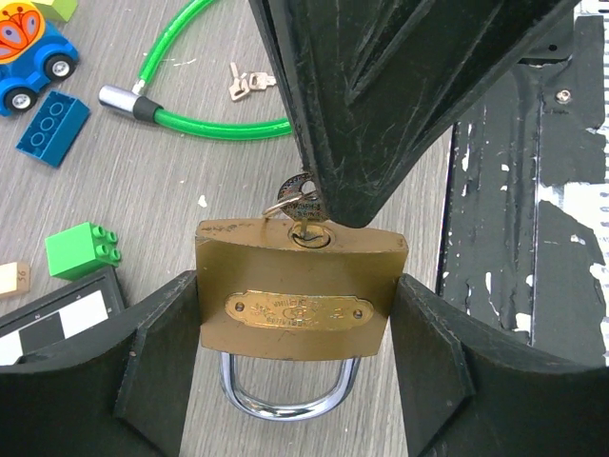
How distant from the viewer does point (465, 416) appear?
2.96 inches

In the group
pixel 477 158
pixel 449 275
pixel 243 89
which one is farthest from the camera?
pixel 243 89

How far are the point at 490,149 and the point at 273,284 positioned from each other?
25.2cm

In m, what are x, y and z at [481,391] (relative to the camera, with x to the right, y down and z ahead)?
(0.030, 0.027, 0.069)

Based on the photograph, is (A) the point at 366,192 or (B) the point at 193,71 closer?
(A) the point at 366,192

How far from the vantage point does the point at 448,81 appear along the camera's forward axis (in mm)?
88

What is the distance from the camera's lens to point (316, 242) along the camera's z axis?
0.415ft

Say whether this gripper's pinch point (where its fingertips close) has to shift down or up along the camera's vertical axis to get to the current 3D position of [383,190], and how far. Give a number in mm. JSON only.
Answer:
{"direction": "up", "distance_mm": 28}

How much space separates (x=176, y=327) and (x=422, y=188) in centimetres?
24.5

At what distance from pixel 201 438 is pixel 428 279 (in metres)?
0.196

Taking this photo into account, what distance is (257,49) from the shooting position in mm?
375

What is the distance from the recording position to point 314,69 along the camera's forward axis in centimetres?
7.9

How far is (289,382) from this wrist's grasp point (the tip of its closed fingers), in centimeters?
16.6

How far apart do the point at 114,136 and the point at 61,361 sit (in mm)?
349

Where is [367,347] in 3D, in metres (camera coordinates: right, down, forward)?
(0.022, 0.042, 0.146)

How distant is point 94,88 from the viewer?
1.284 feet

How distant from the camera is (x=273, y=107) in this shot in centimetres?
35.4

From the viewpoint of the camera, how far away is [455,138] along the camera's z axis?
323mm

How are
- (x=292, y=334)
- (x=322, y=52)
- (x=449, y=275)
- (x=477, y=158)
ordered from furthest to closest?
(x=477, y=158)
(x=449, y=275)
(x=292, y=334)
(x=322, y=52)

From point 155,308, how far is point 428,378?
0.225 feet

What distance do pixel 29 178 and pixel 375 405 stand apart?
355mm

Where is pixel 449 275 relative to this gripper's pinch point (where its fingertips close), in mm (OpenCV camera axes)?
(108, 15, 144)

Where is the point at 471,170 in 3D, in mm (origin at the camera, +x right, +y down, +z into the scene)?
(127, -44, 313)

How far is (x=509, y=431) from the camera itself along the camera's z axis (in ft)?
0.203

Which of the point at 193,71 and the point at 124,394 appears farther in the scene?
the point at 193,71

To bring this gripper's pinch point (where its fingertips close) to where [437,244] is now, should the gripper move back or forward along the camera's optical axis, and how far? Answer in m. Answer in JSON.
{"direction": "forward", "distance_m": 0.152}
